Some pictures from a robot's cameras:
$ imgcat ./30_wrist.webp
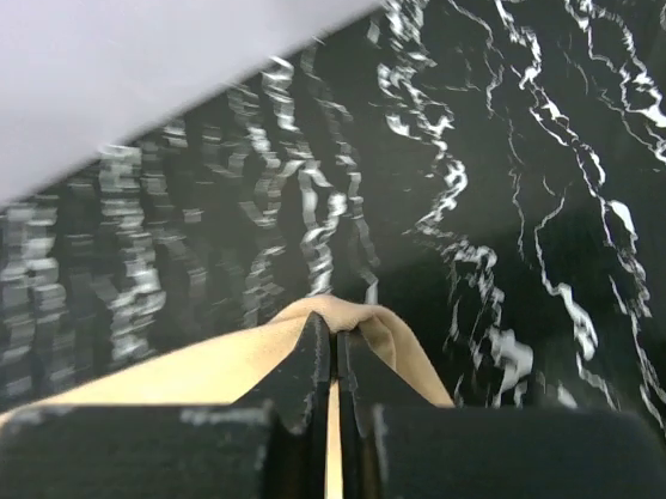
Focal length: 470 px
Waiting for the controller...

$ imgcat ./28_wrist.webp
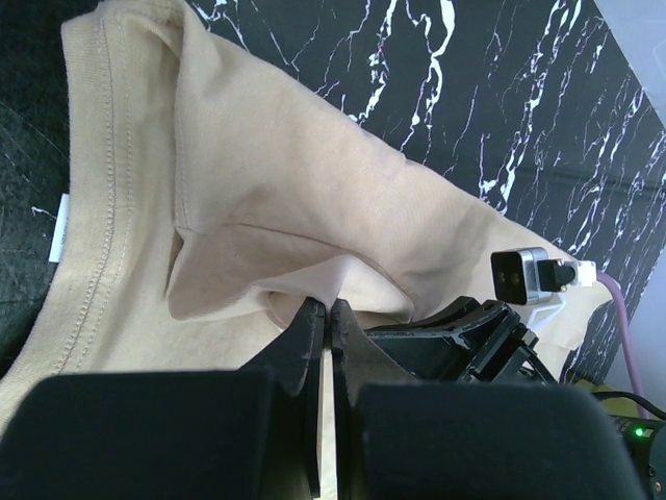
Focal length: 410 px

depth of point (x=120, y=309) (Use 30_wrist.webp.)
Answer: About 49.1 cm
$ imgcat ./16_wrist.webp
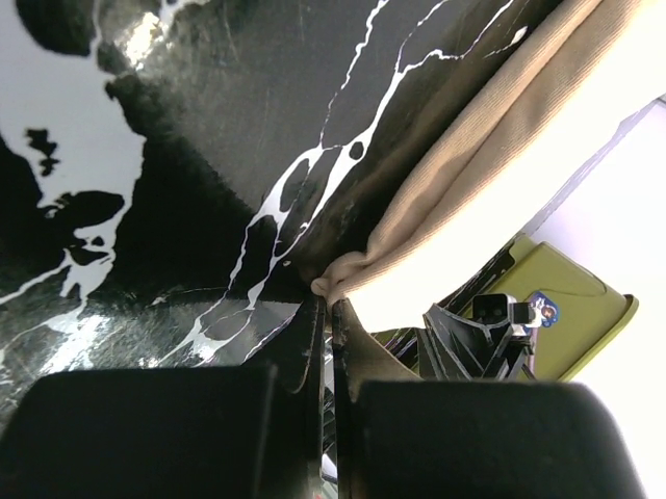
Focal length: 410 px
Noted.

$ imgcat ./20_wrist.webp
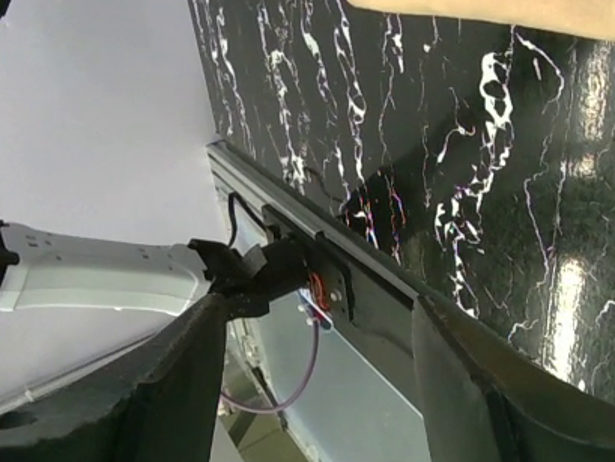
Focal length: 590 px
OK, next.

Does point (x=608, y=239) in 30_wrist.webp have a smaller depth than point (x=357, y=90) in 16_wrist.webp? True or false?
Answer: False
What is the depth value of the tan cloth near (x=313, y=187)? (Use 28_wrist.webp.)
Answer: About 23.3 cm
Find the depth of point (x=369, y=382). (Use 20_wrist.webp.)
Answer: About 67.1 cm
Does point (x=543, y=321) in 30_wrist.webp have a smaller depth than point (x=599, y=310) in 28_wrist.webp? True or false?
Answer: True
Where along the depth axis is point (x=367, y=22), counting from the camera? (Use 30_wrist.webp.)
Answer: About 46.7 cm
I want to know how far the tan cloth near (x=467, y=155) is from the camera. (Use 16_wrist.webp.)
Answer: About 12.9 cm
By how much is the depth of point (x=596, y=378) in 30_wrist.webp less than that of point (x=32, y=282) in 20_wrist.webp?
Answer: 16.7 cm
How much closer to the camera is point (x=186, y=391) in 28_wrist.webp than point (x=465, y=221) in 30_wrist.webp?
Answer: 34.6 cm
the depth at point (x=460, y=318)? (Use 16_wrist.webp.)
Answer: About 34.9 cm
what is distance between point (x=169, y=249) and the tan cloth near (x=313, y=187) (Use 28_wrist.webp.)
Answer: About 8.5 cm
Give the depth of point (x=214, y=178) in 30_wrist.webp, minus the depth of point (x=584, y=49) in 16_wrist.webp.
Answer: 37.2 cm
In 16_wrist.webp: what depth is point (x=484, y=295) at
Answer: About 45.5 cm
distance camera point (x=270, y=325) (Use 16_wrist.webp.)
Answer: About 14.2 cm
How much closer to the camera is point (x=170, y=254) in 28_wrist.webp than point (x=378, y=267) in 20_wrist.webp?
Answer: 34.8 cm
